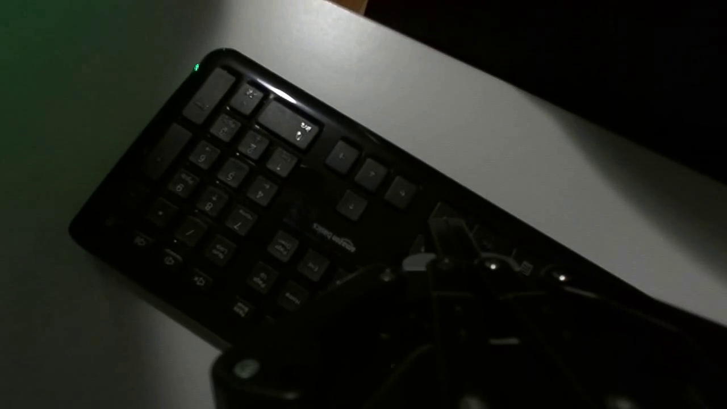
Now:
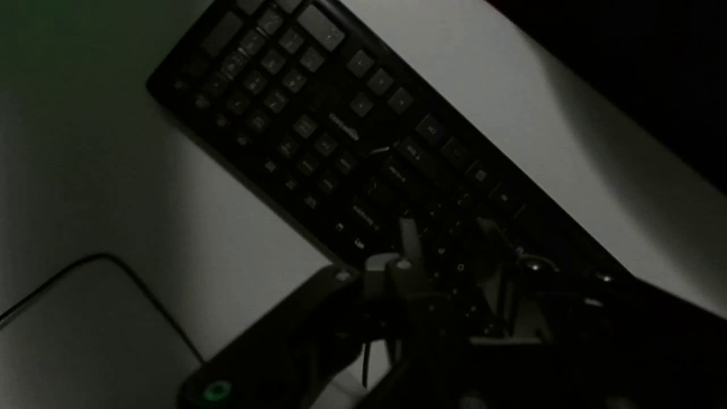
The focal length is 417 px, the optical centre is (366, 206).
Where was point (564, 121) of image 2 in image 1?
[609, 183]
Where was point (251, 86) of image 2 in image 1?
[206, 207]
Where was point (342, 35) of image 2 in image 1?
[315, 128]
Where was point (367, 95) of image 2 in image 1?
[357, 192]
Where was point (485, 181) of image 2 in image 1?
[535, 276]
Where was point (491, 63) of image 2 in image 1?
[499, 132]
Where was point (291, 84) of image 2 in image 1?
[258, 195]
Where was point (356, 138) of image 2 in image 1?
[353, 250]
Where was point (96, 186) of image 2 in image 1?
[0, 381]
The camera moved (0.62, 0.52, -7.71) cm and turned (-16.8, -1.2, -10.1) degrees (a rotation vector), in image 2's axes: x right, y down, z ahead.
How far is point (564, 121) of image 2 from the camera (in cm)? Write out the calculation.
Same point in image 1: (609, 183)
Lens distortion: small
Without the rotation = (609, 183) rotated by (16.8, 1.2, 10.1) degrees = (644, 102)
Shift in x = 644 - 564 = 80 px
Pixels from centre = 644 - 366 = 278 px
Depth = (focal length × move right - pixels from centre × move ahead) / shift = (417 × 0.62 - 278 × (-7.71)) / 80 = (258.54 - (-2143.38)) / 80 = 2401.92 / 80 = 30.0 cm
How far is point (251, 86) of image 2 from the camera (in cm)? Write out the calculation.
Same point in image 1: (206, 207)
Lens distortion: small
Without the rotation = (206, 207) rotated by (16.8, 1.2, 10.1) degrees = (221, 53)
Shift in y = 53 - 86 = -33 px
Pixels from centre = 53 - 206 = -153 px
Depth = (focal length × move down - pixels from centre × move ahead) / shift = (417 × 0.52 - (-153) × (-7.71)) / (-33) = (216.84 - 1179.63) / (-33) = -962.79 / (-33) = 29.2 cm
